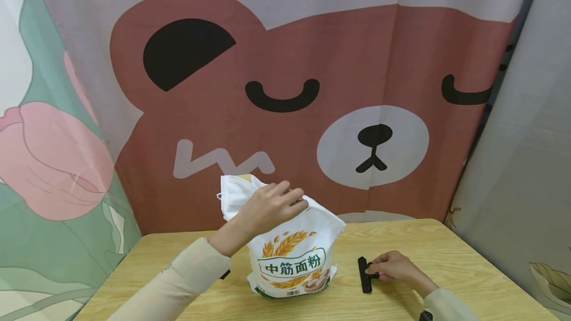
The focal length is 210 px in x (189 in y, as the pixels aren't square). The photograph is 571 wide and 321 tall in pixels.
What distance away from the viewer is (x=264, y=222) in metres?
0.315

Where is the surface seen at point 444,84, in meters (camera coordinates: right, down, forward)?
(0.423, -0.222, 0.552)

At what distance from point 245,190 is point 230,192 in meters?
0.034

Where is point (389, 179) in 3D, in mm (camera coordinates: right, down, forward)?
(327, 64, 652)

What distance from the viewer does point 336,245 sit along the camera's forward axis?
620 millimetres

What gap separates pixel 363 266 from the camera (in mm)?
545

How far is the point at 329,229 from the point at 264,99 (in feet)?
1.216

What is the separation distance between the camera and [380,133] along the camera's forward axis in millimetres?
594

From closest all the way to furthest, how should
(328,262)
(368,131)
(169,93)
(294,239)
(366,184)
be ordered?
(294,239) < (328,262) < (169,93) < (368,131) < (366,184)

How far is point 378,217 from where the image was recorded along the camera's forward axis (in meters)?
0.716

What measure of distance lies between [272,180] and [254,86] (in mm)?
295

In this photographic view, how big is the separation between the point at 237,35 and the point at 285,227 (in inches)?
18.51

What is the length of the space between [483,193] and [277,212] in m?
0.624

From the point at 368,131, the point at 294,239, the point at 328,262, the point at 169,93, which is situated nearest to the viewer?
the point at 294,239

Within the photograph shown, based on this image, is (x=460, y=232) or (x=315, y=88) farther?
(x=460, y=232)

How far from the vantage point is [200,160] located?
1.953ft

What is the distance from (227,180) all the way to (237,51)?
0.324m

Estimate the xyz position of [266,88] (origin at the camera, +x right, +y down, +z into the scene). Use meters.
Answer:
(-0.041, -0.198, 0.516)

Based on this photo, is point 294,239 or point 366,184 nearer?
point 294,239

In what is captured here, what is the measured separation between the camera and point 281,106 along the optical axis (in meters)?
0.542

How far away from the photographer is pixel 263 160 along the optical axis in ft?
1.991

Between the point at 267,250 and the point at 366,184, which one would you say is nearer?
the point at 267,250

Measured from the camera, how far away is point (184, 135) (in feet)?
1.855
